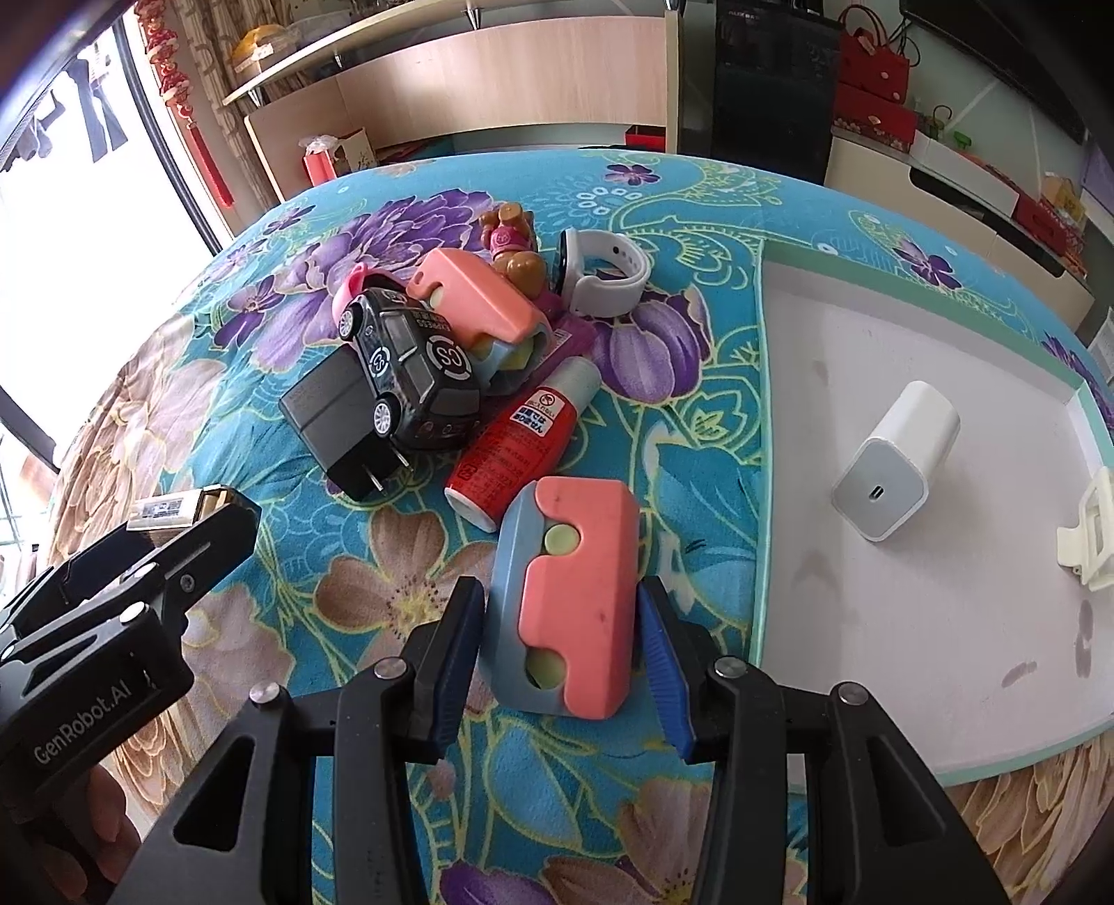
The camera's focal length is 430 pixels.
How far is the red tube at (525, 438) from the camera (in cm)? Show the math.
True size ≈ 2.8 cm
Endpoints: (499, 412), (556, 468)
Size in the image = √((556 − 499)² + (468 − 412)²) = 80 px
Depth = focal length × true size ÷ size in the image = 430 × 2.8 ÷ 80 = 15.1 cm
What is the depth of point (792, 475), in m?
0.138
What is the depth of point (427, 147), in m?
1.161
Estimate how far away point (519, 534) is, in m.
0.122
